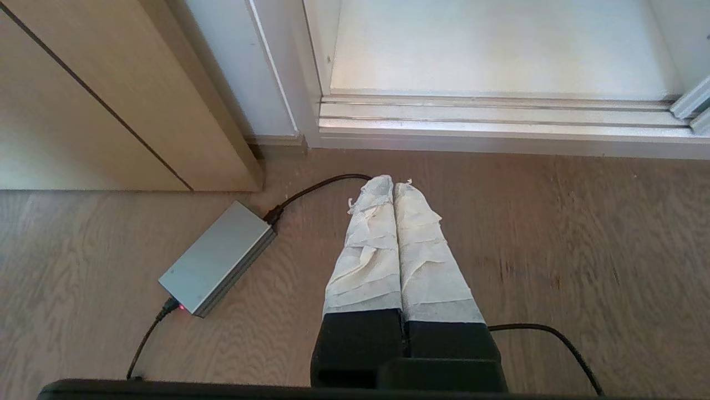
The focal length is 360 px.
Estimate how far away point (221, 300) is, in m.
0.71
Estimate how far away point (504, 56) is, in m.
0.85
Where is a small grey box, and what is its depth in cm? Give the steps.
Position in the image: (211, 265)
Opposite edges: (178, 300), (258, 217)
Size in pixels = √((258 − 178)² + (300 − 217)²) = 115 px
Physical size ≈ 20.7 cm
Distance = focal length × physical size / size in pixels = 360 × 20.7 / 115 = 64.8 cm
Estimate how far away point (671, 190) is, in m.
0.77
